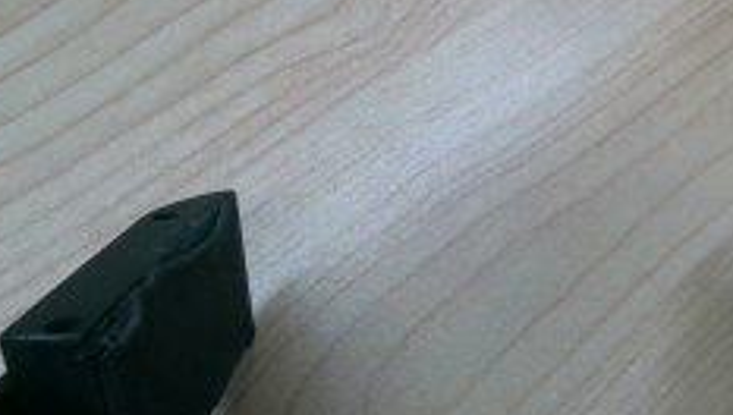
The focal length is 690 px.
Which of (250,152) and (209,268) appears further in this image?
(250,152)

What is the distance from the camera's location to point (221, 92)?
0.129 m

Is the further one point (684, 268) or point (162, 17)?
point (162, 17)

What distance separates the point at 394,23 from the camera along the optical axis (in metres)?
0.132

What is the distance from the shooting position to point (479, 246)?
0.355 ft

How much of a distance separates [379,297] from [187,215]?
32 millimetres

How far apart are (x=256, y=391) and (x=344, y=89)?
0.055 meters

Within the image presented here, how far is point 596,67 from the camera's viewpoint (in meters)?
0.122

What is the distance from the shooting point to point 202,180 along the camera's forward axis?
121mm

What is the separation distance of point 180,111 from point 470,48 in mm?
53

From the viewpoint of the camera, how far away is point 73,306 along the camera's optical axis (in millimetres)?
70

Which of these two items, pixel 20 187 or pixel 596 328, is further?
pixel 20 187

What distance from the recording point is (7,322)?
113mm

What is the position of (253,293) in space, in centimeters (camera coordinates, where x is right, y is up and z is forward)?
(-1.7, -1.4, 11.0)

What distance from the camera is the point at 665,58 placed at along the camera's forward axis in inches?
4.76

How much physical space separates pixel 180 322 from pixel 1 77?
3.22 inches

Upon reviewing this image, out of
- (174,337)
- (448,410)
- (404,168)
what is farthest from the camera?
(404,168)

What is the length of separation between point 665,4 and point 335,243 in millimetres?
78

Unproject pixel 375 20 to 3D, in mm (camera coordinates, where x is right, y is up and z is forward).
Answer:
(2, 35, 133)

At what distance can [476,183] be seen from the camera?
4.48 inches

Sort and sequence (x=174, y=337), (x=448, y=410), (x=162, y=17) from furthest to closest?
1. (x=162, y=17)
2. (x=448, y=410)
3. (x=174, y=337)

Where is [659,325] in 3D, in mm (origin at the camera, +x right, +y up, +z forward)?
(45, -18, 99)
